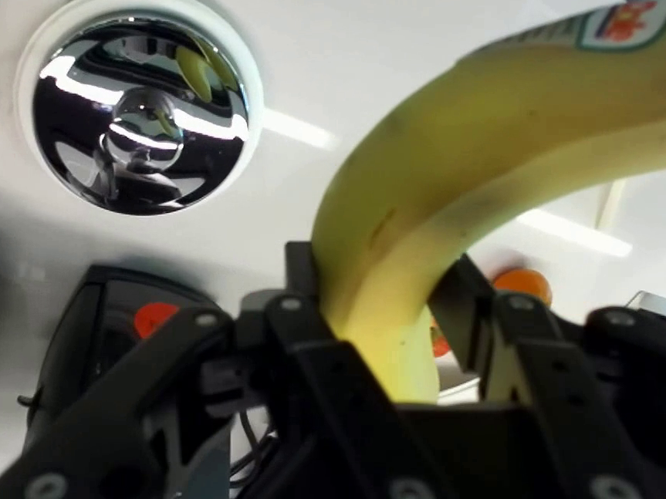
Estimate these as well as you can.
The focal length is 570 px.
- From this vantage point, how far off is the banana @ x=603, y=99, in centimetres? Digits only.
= 10.1
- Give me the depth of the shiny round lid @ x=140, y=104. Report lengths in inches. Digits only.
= 13.2
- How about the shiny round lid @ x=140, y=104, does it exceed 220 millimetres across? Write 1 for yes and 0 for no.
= 0
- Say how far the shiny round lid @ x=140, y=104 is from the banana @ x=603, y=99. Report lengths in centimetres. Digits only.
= 27.4
